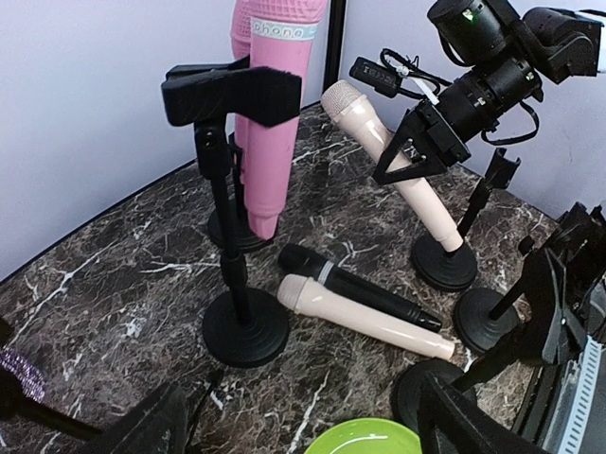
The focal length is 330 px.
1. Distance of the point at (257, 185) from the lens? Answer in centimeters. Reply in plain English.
The estimated depth of the point at (257, 185) from the camera is 22.4 centimeters.
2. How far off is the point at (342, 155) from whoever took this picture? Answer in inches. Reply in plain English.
The camera sees the point at (342, 155) at a depth of 26.4 inches.
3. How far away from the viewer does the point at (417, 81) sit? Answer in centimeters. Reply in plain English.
In camera coordinates, the point at (417, 81) has a depth of 28.0 centimeters.
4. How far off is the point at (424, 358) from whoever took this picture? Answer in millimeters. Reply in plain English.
From the lens, the point at (424, 358) is about 367 millimeters away.
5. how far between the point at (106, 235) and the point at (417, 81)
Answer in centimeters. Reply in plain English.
distance from the point at (106, 235) to the point at (417, 81) is roughly 51.1 centimeters
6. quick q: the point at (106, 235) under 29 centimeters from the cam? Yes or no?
no
